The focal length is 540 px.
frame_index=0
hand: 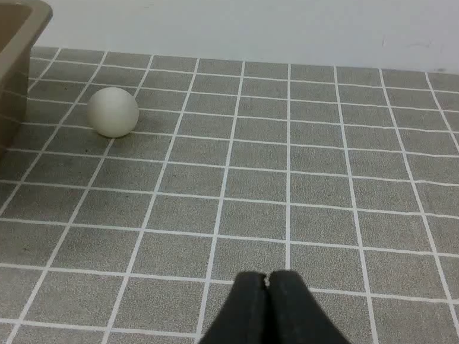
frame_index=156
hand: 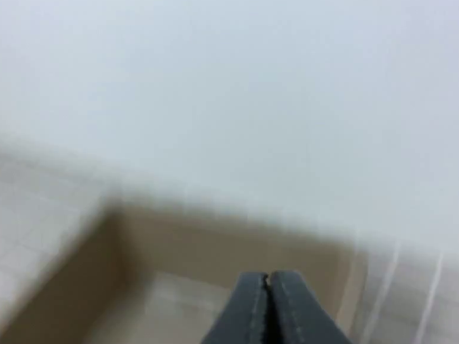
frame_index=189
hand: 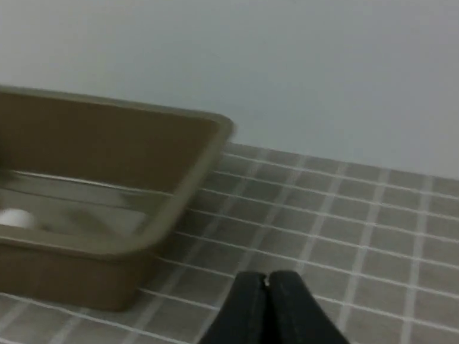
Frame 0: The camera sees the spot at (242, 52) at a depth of six hundred eighteen millimetres.
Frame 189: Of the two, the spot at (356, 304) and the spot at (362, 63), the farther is the spot at (362, 63).
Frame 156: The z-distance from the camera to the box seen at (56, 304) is five hundred thirteen millimetres.
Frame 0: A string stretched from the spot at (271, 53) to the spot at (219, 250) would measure three hundred nineteen millimetres.
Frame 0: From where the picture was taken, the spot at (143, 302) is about three hundred twenty-nine millimetres away.
